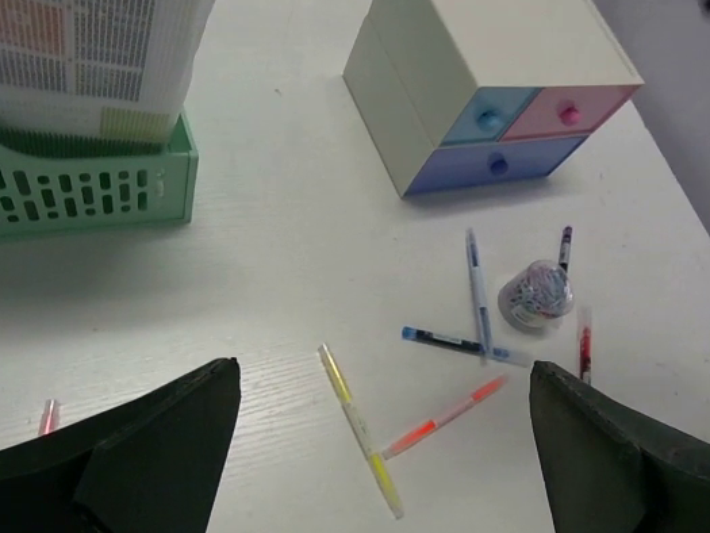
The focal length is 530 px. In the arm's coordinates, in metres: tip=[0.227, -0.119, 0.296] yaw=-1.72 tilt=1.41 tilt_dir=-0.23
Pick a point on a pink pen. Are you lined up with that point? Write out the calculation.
Pink pen: pixel (494, 386)
Where the gripper would land if it went straight down: (228, 512)
Offset right in the picture ≈ 0.227 m
Offset up in the picture ≈ 0.128 m
Picture right, in the arm's axes = (cos(yaw), sin(yaw)) = (cos(-1.72), sin(-1.72)) = (-0.149, -0.989)
Picture up, in the arm's axes = (-sin(yaw), cos(yaw)) = (0.989, -0.149)
Move = offset right × picture right + offset up × picture up = 0.227 × (-0.149, -0.989) + 0.128 × (0.989, -0.149) = (0.093, -0.244) m
Target = tip + move = (0.227, -0.119) + (0.093, -0.244) = (0.320, -0.363) m
Distance to move = √(0.093² + (-0.244)²) = 0.261 m
Lined up (within 0.02 m)? 0.261 ≥ 0.02, so no
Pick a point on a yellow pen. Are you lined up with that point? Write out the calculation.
Yellow pen: pixel (376, 463)
Where the gripper would land if it went straight down: (228, 512)
Offset right in the picture ≈ 0.110 m
Offset up in the picture ≈ 0.044 m
Picture right, in the arm's axes = (cos(yaw), sin(yaw)) = (cos(-1.72), sin(-1.72)) = (-0.149, -0.989)
Picture up, in the arm's axes = (-sin(yaw), cos(yaw)) = (0.989, -0.149)
Move = offset right × picture right + offset up × picture up = 0.110 × (-0.149, -0.989) + 0.044 × (0.989, -0.149) = (0.027, -0.115) m
Target = tip + move = (0.227, -0.119) + (0.027, -0.115) = (0.254, -0.234) m
Distance to move = √(0.027² + (-0.115)²) = 0.118 m
Lined up (within 0.02 m)? 0.118 ≥ 0.02, so no
